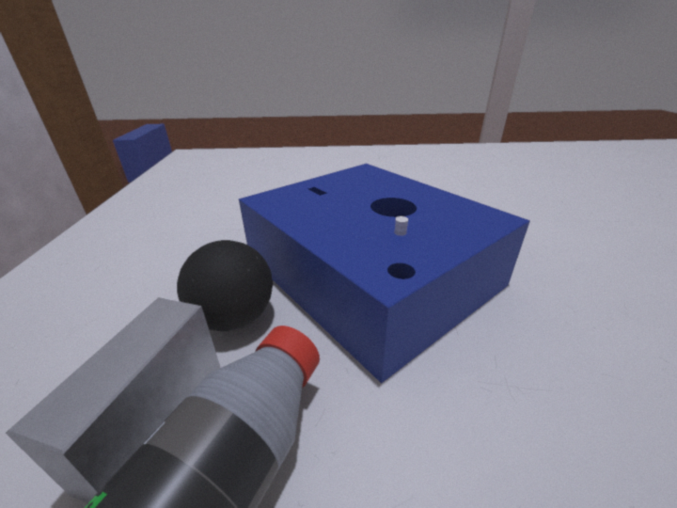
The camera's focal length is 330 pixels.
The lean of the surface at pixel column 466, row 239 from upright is 90°.
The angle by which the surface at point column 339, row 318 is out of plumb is 0°.
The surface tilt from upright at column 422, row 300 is 0°.
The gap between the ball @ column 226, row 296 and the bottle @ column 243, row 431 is 2.4 cm.
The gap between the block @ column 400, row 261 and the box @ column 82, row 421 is 6.4 cm.
